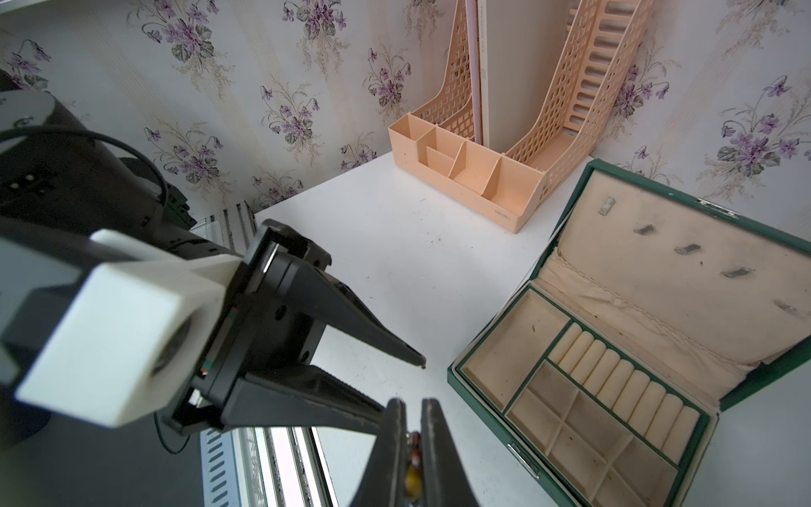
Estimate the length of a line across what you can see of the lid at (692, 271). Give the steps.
True span ≈ 17.7 cm
Edge pixels: (648, 364), (723, 208)
Span in the image = √((723 − 648)² + (364 − 208)²) = 173 px
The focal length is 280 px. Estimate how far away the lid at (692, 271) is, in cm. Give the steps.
Depth = focal length × true span ÷ span in the image = 280 × 17.7 ÷ 173 = 28.6 cm
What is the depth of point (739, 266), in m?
0.267
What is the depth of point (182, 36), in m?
0.455
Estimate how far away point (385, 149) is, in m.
0.769
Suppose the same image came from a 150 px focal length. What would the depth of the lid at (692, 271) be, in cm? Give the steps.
Depth = focal length × true span ÷ span in the image = 150 × 17.7 ÷ 173 = 15.3 cm
